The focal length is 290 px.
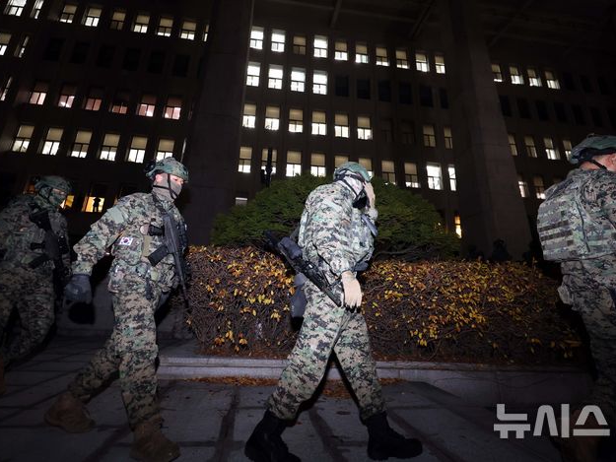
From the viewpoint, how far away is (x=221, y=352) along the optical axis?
384 centimetres

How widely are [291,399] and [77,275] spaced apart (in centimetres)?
186

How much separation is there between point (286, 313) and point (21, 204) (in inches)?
141

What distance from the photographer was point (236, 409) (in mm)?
2771

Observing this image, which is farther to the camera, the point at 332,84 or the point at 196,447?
the point at 332,84

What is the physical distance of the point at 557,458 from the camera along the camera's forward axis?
212 centimetres

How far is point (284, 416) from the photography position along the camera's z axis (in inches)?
80.2

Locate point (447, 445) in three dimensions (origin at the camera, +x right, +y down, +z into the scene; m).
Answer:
(1.04, 1.59, 2.17)

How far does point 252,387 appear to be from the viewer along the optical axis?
3.39m

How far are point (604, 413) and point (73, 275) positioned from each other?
13.0 feet

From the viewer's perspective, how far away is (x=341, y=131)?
21.0 m

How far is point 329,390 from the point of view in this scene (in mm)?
3382

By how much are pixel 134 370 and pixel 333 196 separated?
6.49 ft

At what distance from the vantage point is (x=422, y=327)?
3.77 metres

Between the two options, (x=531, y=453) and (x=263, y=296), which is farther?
(x=263, y=296)

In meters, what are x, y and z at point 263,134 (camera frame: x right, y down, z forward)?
(-2.97, -6.48, 19.84)

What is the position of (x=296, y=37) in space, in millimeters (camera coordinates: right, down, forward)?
(-882, -14625, 22343)

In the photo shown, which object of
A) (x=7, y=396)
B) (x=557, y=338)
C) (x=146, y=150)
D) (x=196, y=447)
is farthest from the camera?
(x=146, y=150)

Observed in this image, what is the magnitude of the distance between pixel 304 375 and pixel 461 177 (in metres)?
12.8

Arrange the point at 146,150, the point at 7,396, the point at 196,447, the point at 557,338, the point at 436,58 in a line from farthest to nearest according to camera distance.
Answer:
the point at 436,58
the point at 146,150
the point at 557,338
the point at 7,396
the point at 196,447

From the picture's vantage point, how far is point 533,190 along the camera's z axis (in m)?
21.9

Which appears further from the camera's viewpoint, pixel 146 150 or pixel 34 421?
pixel 146 150

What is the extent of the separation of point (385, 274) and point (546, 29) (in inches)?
1147
